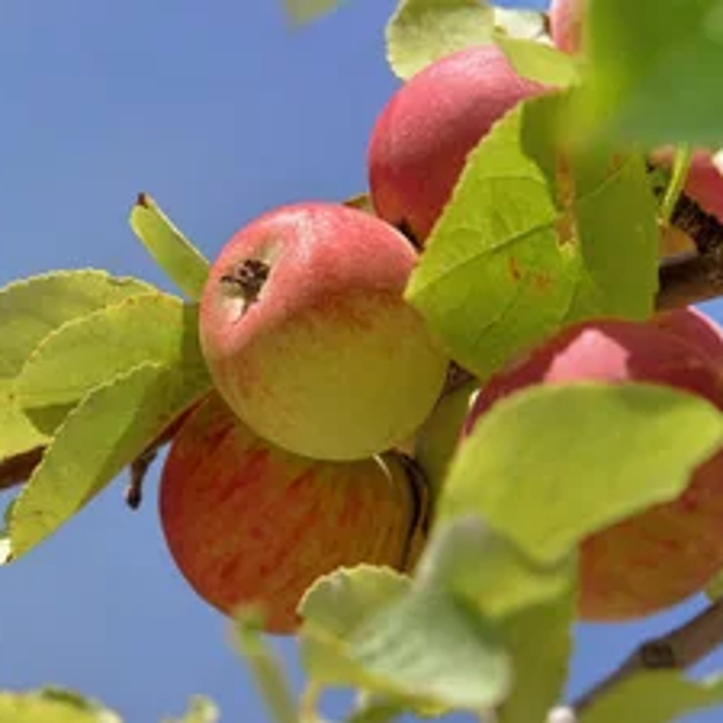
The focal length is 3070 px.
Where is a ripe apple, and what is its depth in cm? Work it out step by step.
Location: (663, 528)
Endpoints: (596, 319), (682, 599)
Apparent size = sqrt((682 - 596)^2 + (599 - 319)^2) = 293 px
Real size: about 6.0 cm
Distance from the camera = focal length * real size / apparent size = 3070 * 6.0 / 293 = 62.9 cm
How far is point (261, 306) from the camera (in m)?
0.736
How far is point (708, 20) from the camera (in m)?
0.460
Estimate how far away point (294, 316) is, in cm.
73.2
